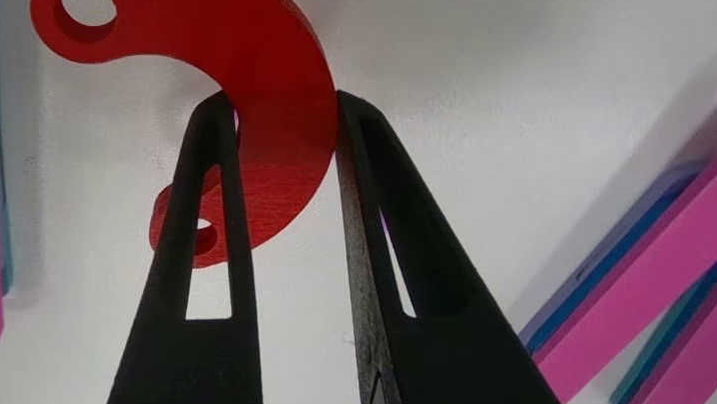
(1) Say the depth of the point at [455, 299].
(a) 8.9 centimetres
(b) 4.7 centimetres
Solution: (a) 8.9 centimetres
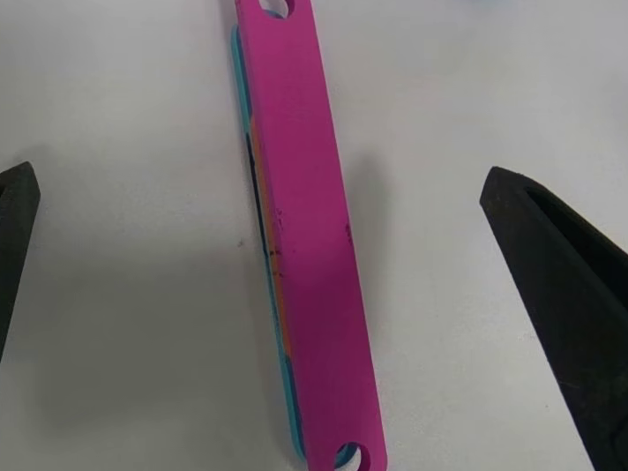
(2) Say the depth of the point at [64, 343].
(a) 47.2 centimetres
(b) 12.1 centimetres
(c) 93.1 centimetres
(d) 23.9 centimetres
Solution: (b) 12.1 centimetres
